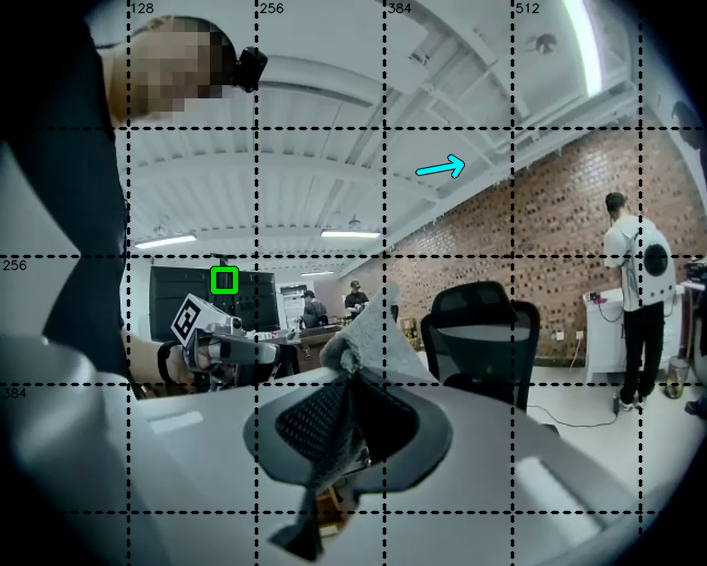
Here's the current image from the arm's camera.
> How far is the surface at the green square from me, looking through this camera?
About 4.0 ft
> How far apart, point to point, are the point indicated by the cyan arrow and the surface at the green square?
About 10.5 ft
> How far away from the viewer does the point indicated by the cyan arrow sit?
About 6.1 ft
